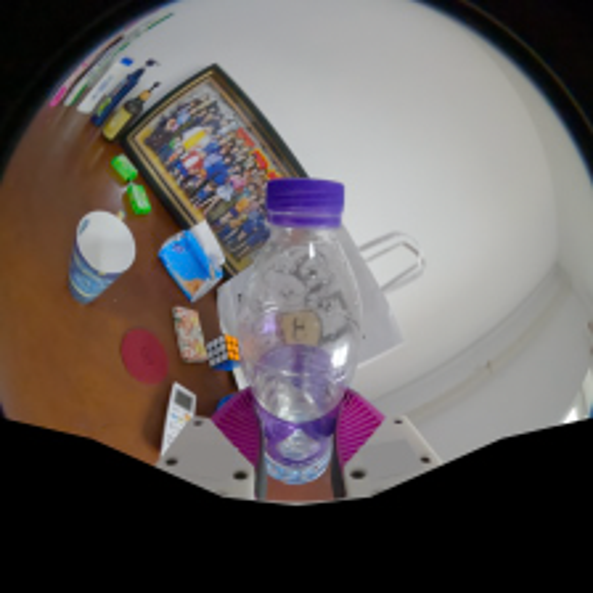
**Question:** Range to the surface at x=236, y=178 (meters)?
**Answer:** About 0.520 m

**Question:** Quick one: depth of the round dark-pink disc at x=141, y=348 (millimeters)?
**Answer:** About 291 mm

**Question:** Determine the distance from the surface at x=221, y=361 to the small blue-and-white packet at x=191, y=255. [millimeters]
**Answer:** About 223 mm

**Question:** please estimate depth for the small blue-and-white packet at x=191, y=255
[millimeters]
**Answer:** About 440 mm

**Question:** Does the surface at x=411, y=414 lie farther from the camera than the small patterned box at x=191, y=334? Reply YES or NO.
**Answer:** YES

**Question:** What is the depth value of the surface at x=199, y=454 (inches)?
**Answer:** About 2.7 in

